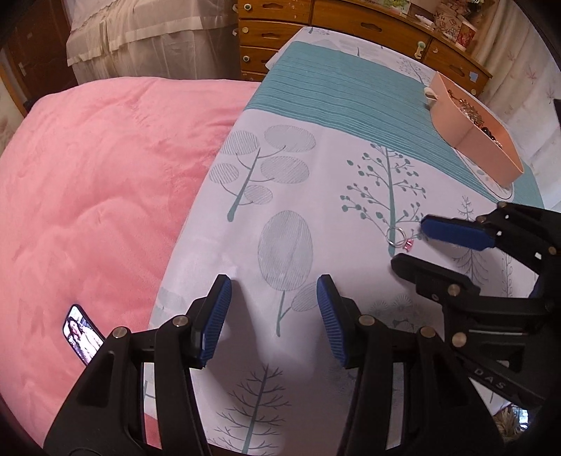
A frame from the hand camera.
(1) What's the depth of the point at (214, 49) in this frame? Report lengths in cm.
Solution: 79.8
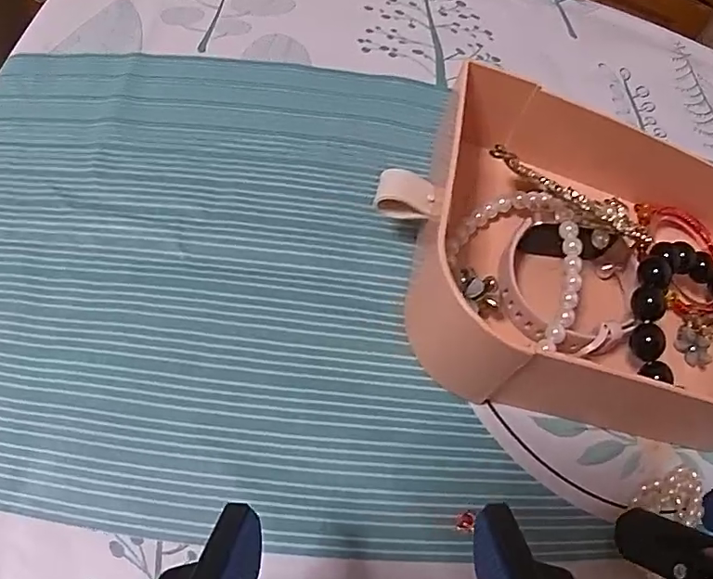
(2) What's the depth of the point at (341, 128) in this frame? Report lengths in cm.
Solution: 26.3
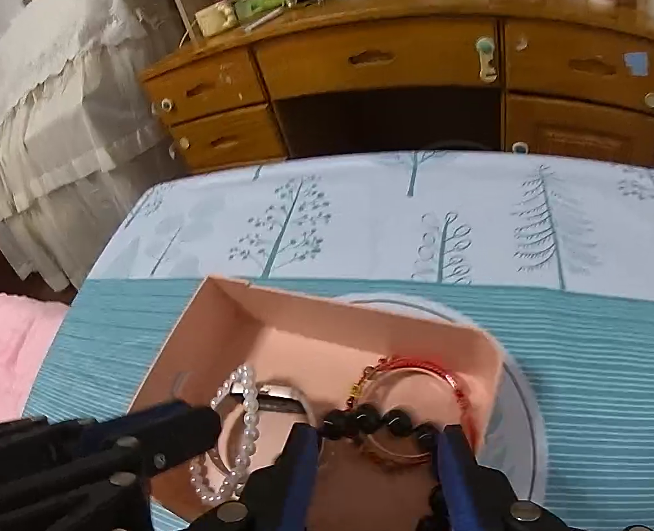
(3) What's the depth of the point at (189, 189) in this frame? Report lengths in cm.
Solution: 43.9
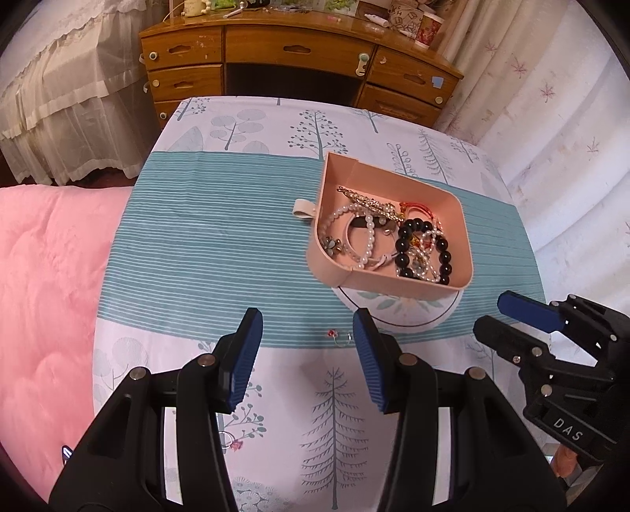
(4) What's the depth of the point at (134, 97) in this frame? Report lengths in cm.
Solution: 68.0
